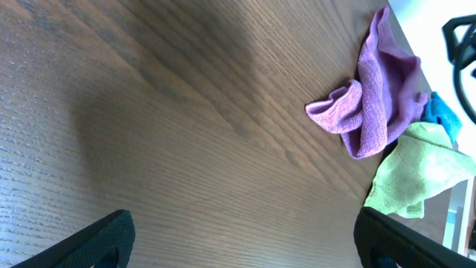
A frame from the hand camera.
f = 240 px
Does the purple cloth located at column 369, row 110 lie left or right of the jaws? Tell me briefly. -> Right for the purple cloth.
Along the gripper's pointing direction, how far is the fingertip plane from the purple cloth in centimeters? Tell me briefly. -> That'd be 24.5 centimeters.
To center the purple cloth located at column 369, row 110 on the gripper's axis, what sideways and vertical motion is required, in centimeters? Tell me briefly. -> You'd move 18.0 centimeters right and 4.5 centimeters down.
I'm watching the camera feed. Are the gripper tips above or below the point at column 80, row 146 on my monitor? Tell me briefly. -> The gripper tips appear below the point at column 80, row 146 in the picture.
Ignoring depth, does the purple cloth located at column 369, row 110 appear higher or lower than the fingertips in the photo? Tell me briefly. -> The purple cloth located at column 369, row 110 is higher in the photo.
